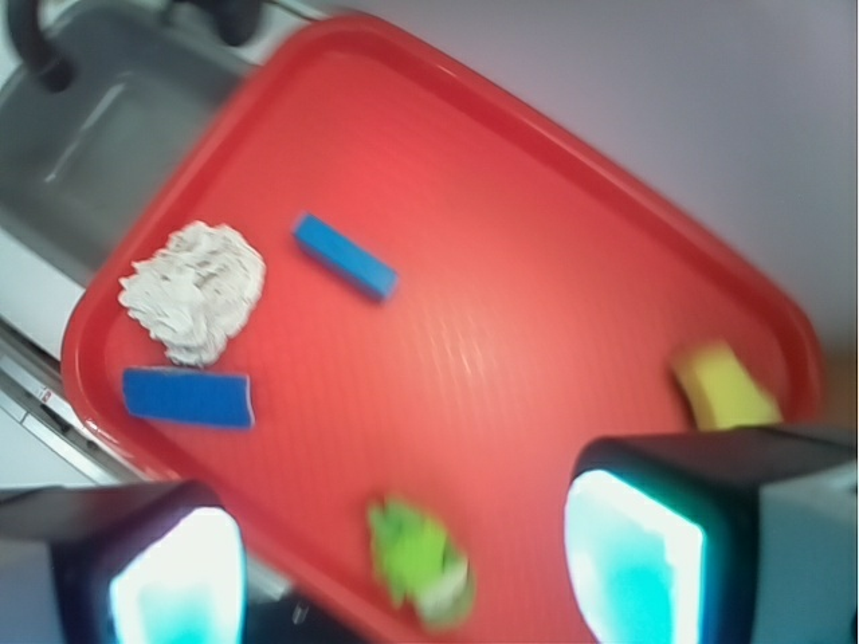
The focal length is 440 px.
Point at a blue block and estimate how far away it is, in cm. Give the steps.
Pixel: (317, 238)
Endpoints: (298, 225), (392, 290)
Span in pixels = √((392 - 298)² + (290 - 225)²) = 114 px
Real span ≈ 6.0 cm
Distance from the camera = focal length × real span / span in pixels = 440 × 6.0 / 114 = 23.2 cm
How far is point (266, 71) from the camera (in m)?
0.260
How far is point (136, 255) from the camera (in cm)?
24.3
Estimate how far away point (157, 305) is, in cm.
20.7
